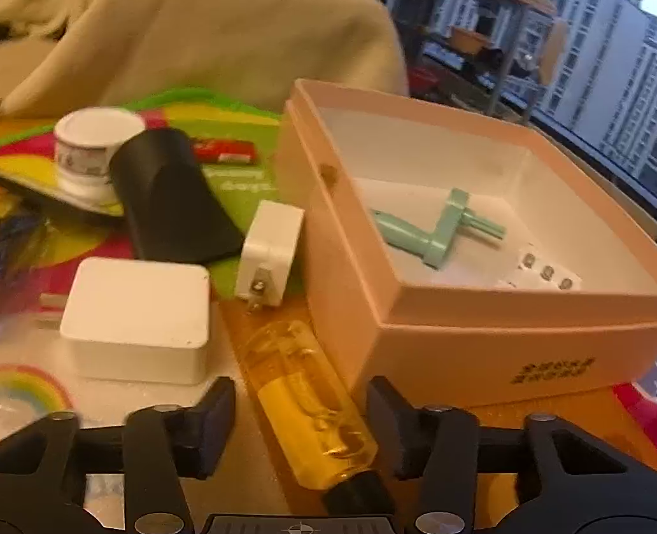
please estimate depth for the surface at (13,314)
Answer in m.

0.168 m, roughly.

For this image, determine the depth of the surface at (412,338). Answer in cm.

About 15.4 cm from the camera.

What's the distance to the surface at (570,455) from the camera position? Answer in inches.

The surface at (570,455) sits about 3.1 in away.

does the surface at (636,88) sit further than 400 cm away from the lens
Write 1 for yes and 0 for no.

0

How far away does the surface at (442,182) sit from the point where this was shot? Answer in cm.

That's 35.9 cm.

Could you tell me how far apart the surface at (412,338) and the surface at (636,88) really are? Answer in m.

Roughly 2.436 m in a straight line.

